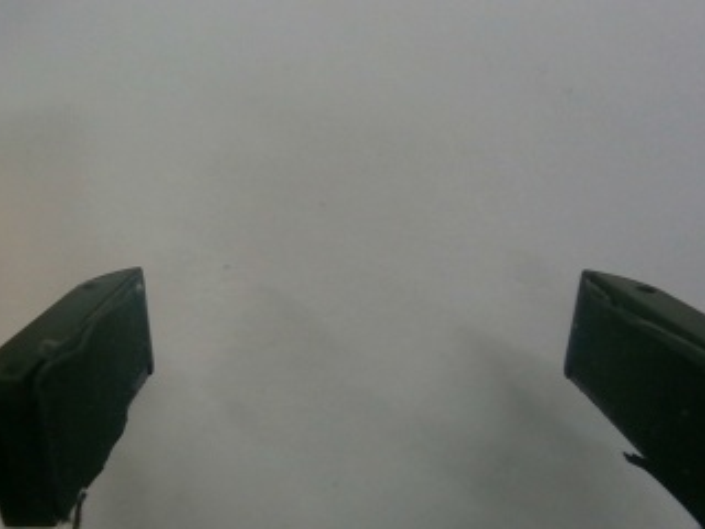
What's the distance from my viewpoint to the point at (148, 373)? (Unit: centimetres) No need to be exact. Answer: Approximately 9 centimetres.
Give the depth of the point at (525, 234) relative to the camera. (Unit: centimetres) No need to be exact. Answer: Roughly 14 centimetres.
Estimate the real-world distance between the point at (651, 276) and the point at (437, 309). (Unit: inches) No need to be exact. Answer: Somewhere around 2 inches.
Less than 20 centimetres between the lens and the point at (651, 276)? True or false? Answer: true
